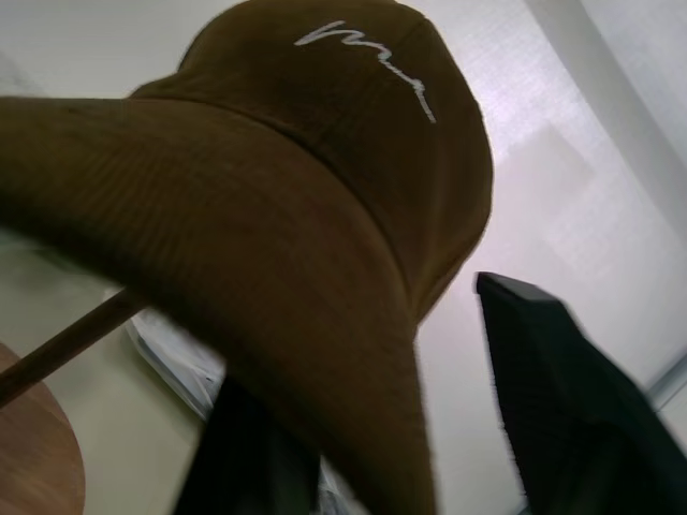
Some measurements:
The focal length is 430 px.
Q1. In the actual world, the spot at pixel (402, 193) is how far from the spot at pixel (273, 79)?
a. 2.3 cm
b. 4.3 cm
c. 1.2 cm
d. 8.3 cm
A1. b

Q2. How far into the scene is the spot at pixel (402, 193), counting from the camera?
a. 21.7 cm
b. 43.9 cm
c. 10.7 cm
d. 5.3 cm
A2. c

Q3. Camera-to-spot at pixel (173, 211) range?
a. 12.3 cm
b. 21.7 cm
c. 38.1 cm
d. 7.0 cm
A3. d

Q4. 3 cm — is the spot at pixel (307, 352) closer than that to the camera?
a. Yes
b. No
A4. b

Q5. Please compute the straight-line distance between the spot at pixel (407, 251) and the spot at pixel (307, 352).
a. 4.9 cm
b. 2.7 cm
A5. a

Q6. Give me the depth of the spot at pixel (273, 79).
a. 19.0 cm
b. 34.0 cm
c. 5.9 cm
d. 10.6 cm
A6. d

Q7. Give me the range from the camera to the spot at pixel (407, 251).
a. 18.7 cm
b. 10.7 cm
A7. b

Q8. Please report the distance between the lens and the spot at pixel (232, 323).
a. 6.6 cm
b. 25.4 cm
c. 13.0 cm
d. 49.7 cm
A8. a

